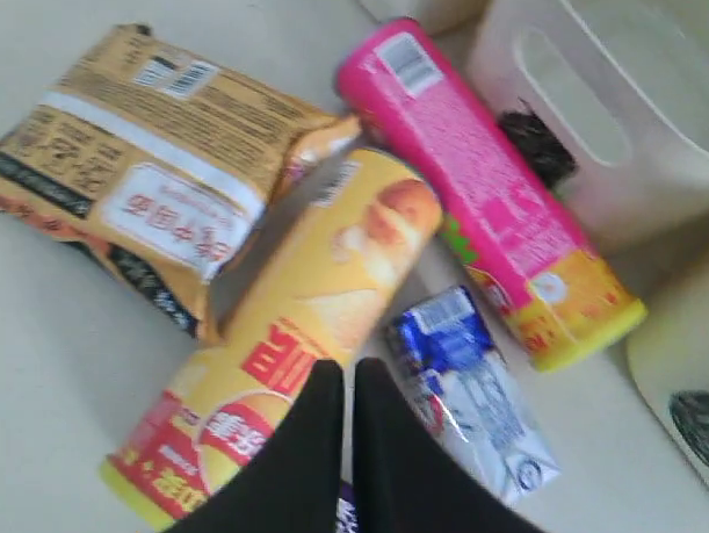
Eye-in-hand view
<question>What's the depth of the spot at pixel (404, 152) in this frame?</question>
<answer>About 0.335 metres from the camera.</answer>
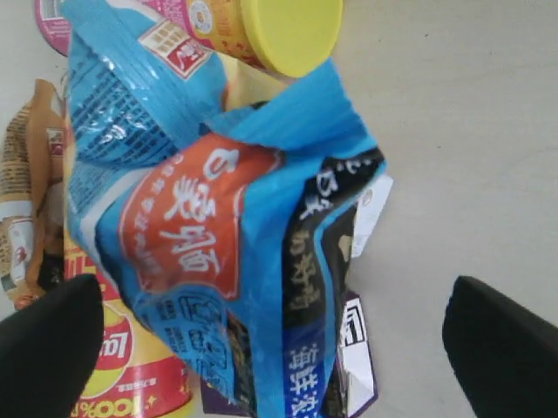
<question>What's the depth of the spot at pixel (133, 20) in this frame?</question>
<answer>About 0.163 metres from the camera.</answer>
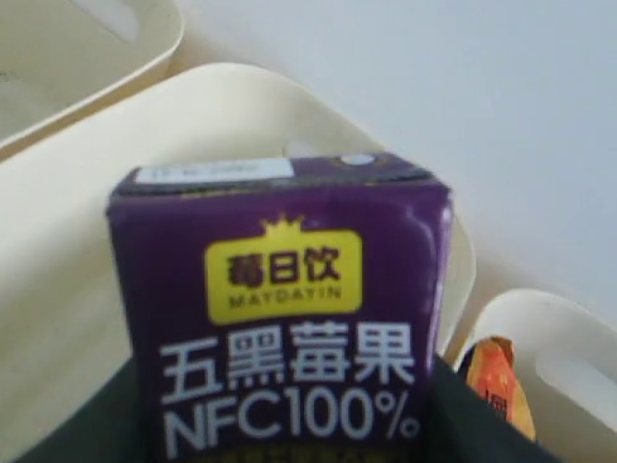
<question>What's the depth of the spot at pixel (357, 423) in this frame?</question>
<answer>About 0.083 metres from the camera.</answer>
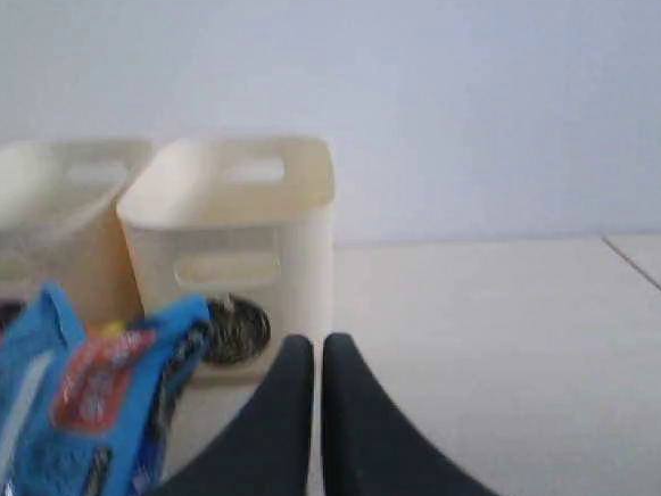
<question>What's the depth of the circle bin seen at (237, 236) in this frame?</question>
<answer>About 0.420 metres from the camera.</answer>
